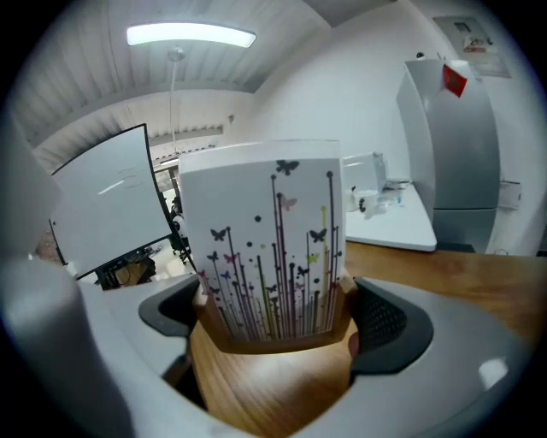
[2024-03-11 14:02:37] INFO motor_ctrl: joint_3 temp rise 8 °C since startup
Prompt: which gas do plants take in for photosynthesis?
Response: carbon dioxide

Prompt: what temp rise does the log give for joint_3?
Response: 8 °c

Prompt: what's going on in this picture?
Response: a gripper's two jaws are on either side of a white item with a butterfly and stripe pattern, over a wooden table in a room with a whiteboard and a fridge.

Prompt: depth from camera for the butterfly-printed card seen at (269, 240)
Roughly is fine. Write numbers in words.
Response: eight centimetres

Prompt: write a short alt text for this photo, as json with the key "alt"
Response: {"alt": "a gripper around a white item printed with butterflies and colourful stripes, above a wooden table in a white room"}

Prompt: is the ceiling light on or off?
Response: the ceiling light is on.

